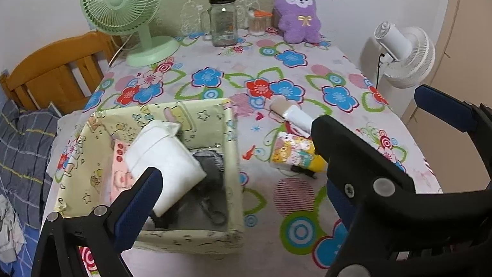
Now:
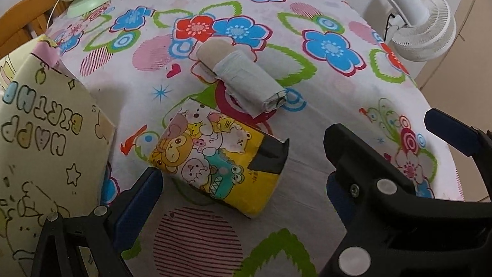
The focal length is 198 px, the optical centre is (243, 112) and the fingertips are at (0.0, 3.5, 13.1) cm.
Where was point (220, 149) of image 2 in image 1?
[302, 149]
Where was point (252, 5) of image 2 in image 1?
[288, 70]
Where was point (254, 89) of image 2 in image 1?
[307, 124]
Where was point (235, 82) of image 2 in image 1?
[297, 121]
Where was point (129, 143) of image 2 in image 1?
[249, 154]
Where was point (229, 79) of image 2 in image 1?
[293, 120]
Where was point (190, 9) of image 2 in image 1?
[249, 73]
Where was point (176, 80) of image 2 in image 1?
[263, 121]
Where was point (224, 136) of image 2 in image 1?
[301, 144]
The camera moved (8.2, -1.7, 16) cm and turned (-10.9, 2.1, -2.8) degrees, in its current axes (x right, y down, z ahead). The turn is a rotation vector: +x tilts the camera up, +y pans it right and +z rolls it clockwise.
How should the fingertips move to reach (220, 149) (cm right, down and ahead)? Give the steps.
In image 1: (302, 149)
Lens distortion: small
Without the rotation = (302, 149) rotated by (10.9, -2.1, 2.8) degrees = (292, 113)
Shift in x = 292 - 220 = 72 px
Pixels from centre = 292 - 243 = 49 px
Depth = (focal length * move right - pixels from centre * move ahead) / shift = (198 * 8.2 - 49 * 16) / 72 = (1623.6 - 784) / 72 = 839.6 / 72 = 11.7 cm
Right of the camera = (x - centre x) * depth / focal length = (220 - 243) * 11.7 / 198 = -1.4 cm
Down from the camera = (y - centre y) * depth / focal length = (149 - 112) * 11.7 / 198 = 2.2 cm
Offset = (right, down, depth) - fingertips = (-1.4, 2.2, 11.7) - (0.0, 3.5, 13.1) = (-1.4, -1.3, -1.4) cm
Is that point where the fingertips would close? maybe
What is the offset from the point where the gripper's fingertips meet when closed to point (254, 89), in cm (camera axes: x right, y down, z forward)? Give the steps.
In image 1: (307, 124)
Lens distortion: small
Without the rotation = (307, 124) rotated by (10.9, -2.1, 2.8) degrees = (300, 89)
Shift in x = 300 - 254 = 46 px
Pixels from centre = 300 - 243 = 57 px
Depth = (focal length * move right - pixels from centre * move ahead) / shift = (198 * 8.2 - 57 * 16) / 46 = (1623.6 - 912) / 46 = 711.6 / 46 = 15.5 cm
Right of the camera = (x - centre x) * depth / focal length = (254 - 243) * 15.5 / 198 = 0.9 cm
Down from the camera = (y - centre y) * depth / focal length = (89 - 112) * 15.5 / 198 = -1.8 cm
Offset = (right, down, depth) - fingertips = (0.9, -1.8, 15.5) - (0.0, 3.5, 13.1) = (0.9, -5.3, 2.4) cm
Is that point where the fingertips would close? no
